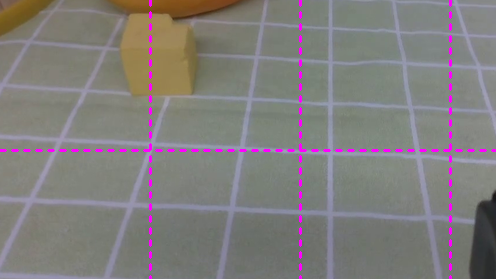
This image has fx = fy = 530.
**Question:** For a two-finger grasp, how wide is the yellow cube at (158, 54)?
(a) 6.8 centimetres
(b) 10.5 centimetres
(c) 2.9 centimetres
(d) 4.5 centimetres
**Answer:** d

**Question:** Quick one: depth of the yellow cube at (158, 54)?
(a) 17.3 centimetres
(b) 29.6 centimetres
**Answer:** b

